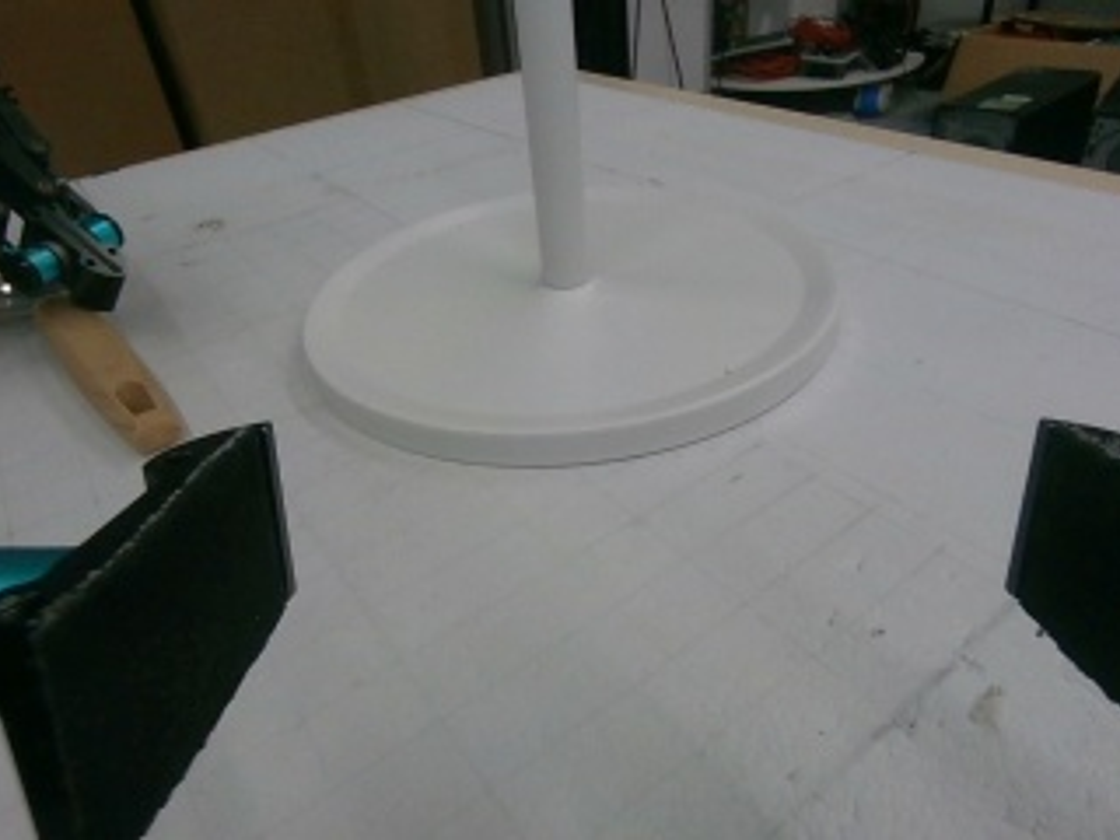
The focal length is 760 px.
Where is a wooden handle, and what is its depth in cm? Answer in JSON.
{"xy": [117, 379], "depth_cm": 26.2}
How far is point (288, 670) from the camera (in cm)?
17.3
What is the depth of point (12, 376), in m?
0.305
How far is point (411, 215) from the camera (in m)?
0.415
